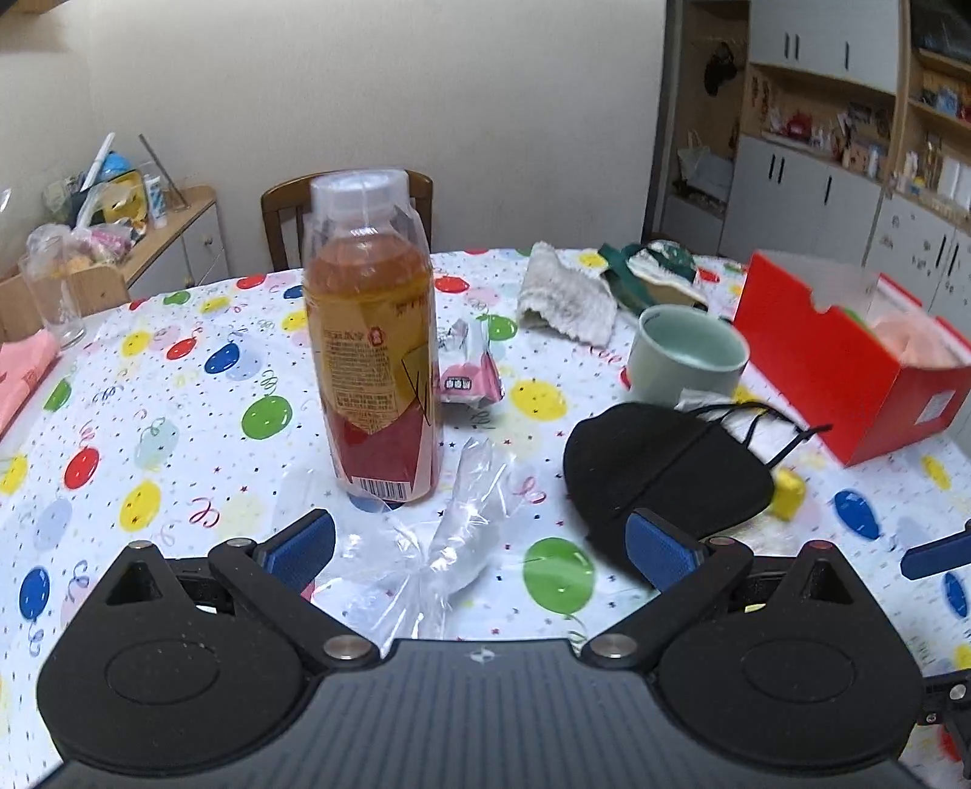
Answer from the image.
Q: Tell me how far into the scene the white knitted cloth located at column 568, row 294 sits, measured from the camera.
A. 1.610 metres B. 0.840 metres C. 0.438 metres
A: C
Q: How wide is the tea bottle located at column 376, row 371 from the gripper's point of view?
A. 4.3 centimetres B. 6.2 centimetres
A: B
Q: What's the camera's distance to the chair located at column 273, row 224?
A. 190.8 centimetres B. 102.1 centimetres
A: B
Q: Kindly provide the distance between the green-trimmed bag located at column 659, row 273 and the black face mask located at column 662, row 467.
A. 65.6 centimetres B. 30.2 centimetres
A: B
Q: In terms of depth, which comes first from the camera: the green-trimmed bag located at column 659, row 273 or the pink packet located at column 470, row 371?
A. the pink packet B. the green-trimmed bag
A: A
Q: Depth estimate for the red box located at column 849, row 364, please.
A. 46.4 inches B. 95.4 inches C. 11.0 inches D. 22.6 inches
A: C
